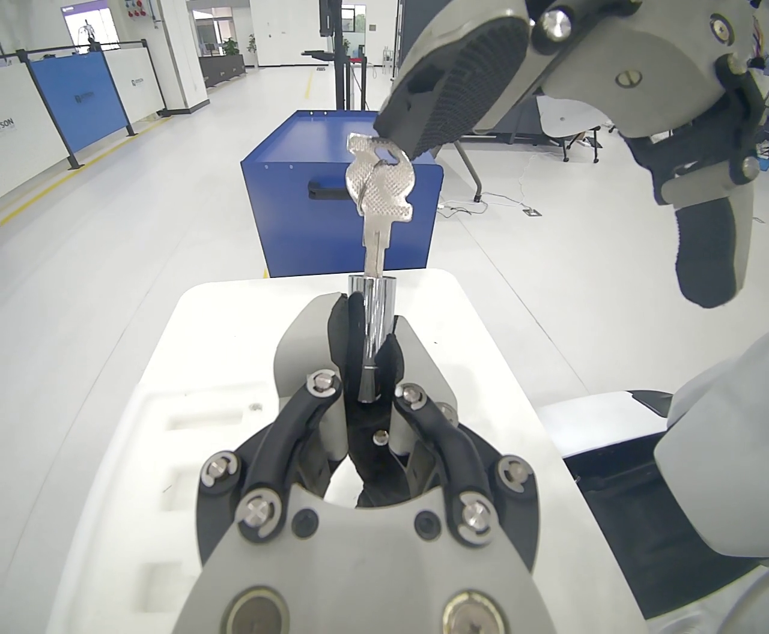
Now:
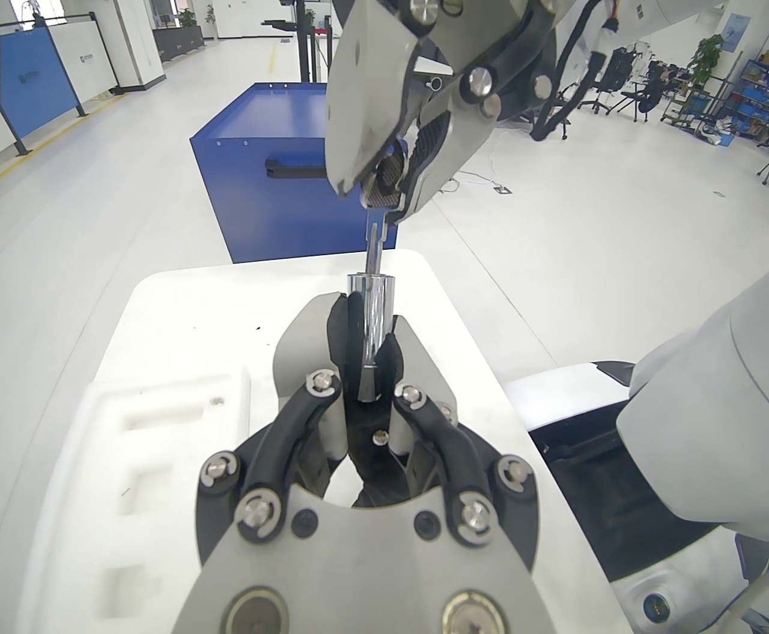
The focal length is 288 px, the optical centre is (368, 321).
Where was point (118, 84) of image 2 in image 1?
[165, 107]
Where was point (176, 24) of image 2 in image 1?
[220, 52]
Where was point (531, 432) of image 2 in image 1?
[565, 459]
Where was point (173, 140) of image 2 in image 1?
[215, 161]
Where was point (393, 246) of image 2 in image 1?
[424, 265]
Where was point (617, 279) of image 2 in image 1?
[653, 305]
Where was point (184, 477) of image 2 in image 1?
hidden
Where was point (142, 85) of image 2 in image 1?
[187, 108]
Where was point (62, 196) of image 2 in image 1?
[110, 209]
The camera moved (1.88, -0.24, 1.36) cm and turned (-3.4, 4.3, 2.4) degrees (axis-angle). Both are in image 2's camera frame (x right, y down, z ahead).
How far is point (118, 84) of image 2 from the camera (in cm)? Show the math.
Same point in image 1: (165, 107)
Lens distortion: too large to triangulate
Depth by eye ≈ 424.2 cm
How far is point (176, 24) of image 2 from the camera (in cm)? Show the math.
Same point in image 1: (220, 52)
Lens distortion: too large to triangulate
Depth by eye ≈ 482.4 cm
